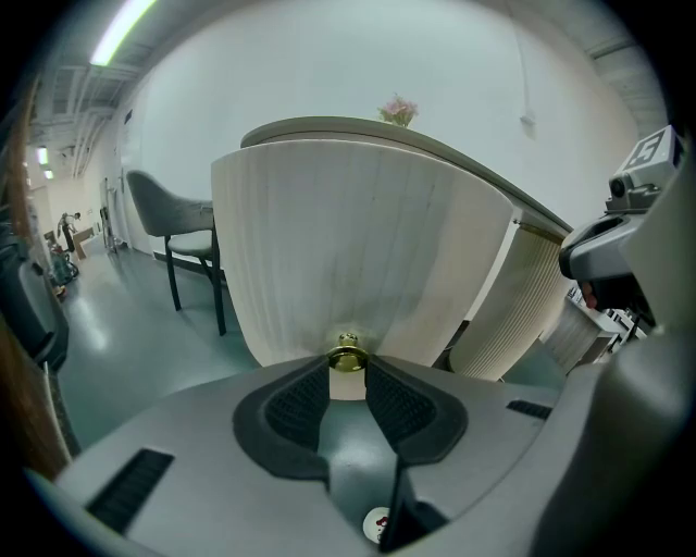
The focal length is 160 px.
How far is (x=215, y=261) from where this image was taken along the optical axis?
0.628 meters

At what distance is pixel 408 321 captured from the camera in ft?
0.353

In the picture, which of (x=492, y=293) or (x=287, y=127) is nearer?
(x=287, y=127)

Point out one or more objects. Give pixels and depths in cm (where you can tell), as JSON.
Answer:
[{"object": "grey chair", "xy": [174, 218]}, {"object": "small brass knob", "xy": [347, 355], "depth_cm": 9.9}]

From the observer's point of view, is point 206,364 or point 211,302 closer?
point 206,364

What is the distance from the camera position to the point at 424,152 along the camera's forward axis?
175 millimetres

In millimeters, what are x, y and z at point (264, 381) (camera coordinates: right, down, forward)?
(-36, 46, 61)

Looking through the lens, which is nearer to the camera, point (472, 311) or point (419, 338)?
point (419, 338)

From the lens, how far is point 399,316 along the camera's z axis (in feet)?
0.346

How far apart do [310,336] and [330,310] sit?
1.00 inches

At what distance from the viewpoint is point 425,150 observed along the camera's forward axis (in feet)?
0.561

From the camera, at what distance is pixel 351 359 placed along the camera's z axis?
99 mm

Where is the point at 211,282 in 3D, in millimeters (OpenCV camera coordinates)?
(-1094, 50, 1116)

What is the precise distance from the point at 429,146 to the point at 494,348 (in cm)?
76.6

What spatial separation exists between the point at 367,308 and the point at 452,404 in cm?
6.9

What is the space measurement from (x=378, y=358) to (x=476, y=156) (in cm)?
98.3

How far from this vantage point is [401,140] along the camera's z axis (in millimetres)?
160

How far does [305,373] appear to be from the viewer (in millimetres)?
75
